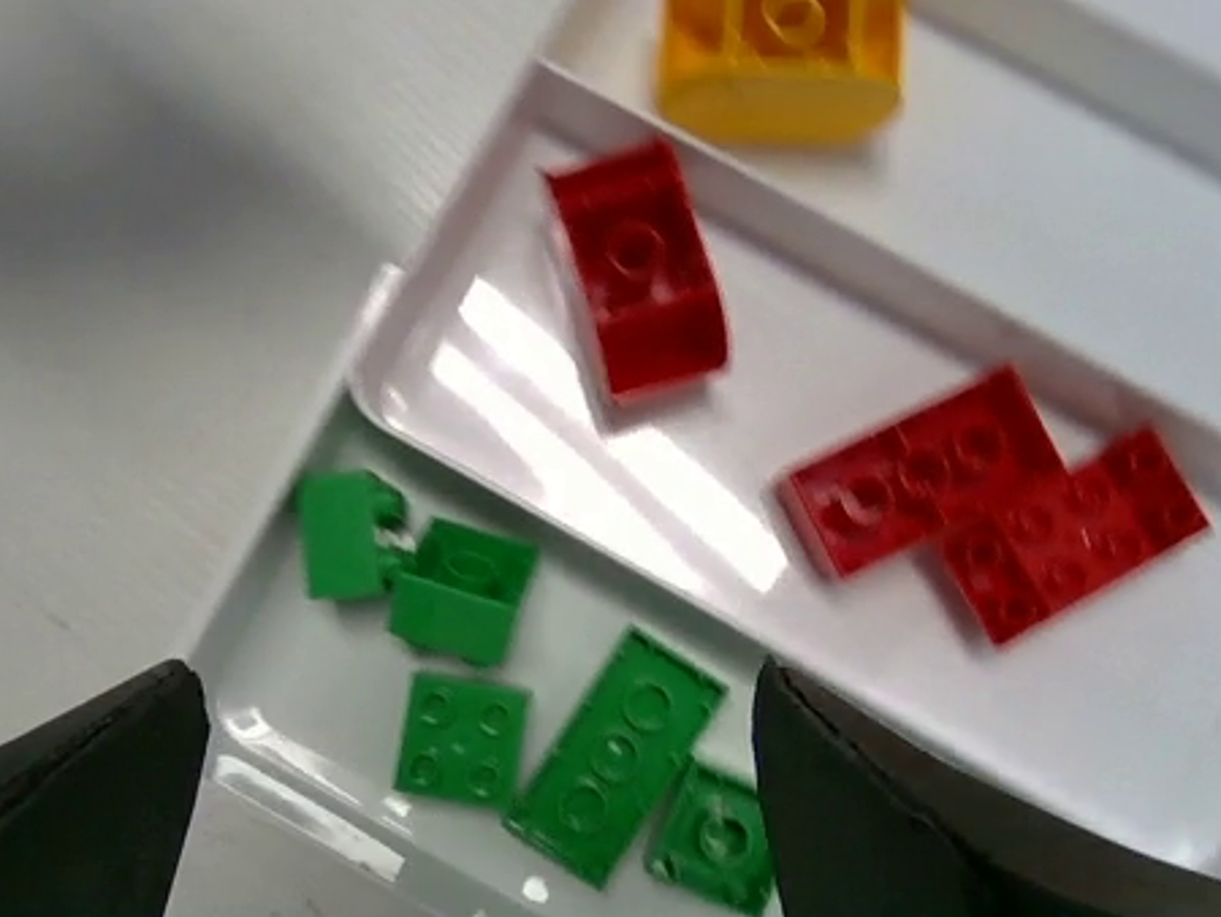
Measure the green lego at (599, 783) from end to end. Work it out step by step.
Physical size ~ 6.3 cm
Edge pixels: (552, 857), (680, 658)
Size in the image = sqrt((680 - 552)**2 + (857 - 658)**2) = 237 px
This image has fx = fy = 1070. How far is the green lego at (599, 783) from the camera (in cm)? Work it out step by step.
Distance from the camera = focal length * physical size / size in the image = 1070 * 6.3 / 237 = 28.4 cm
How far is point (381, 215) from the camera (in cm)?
30.6
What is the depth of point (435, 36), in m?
0.308
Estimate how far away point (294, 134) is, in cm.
30.9
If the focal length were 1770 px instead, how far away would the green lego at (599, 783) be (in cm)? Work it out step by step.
Distance from the camera = focal length * physical size / size in the image = 1770 * 6.3 / 237 = 47.1 cm
